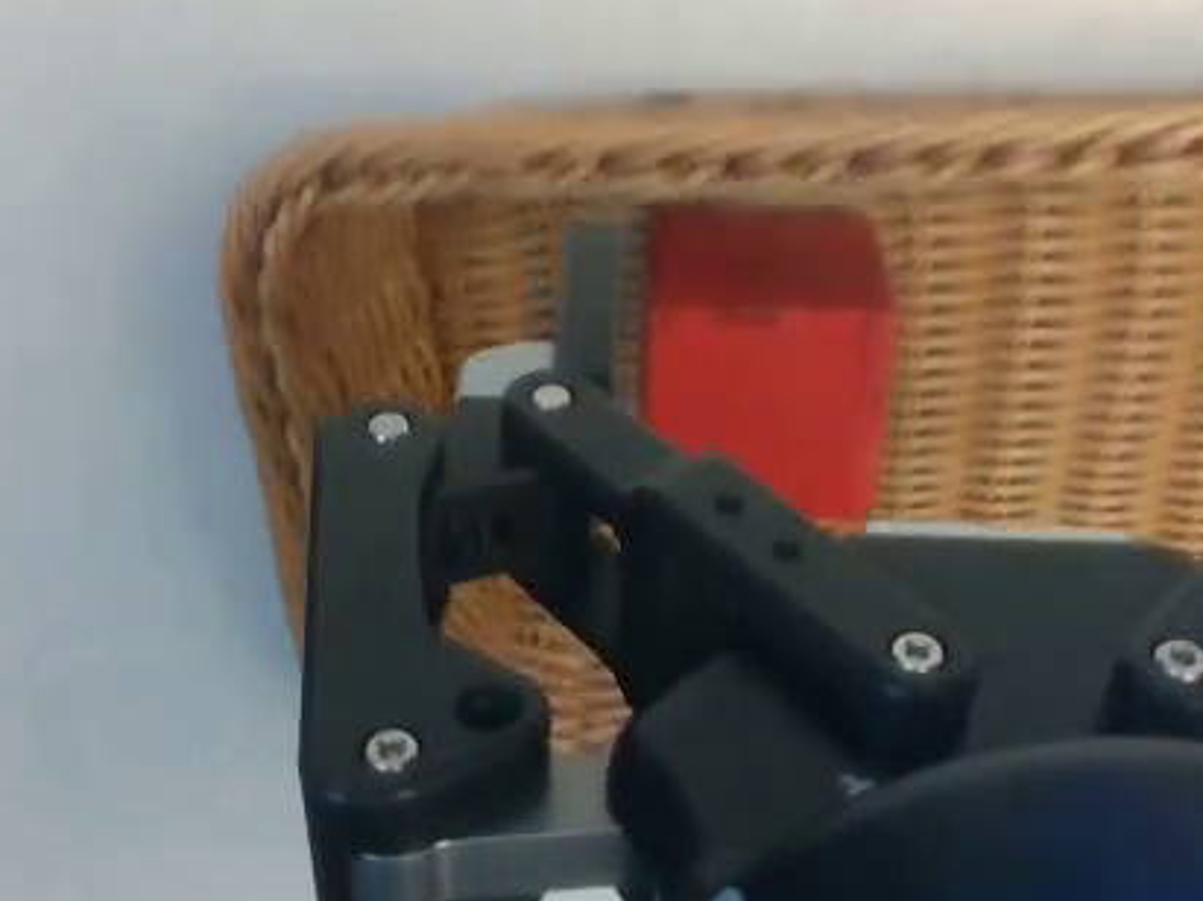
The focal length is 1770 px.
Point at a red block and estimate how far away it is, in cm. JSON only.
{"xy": [768, 370], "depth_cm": 35.4}
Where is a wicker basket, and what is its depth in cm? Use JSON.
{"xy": [1066, 238], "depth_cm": 39.8}
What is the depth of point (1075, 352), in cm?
41.4
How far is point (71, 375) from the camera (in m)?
0.440
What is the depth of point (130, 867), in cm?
54.7
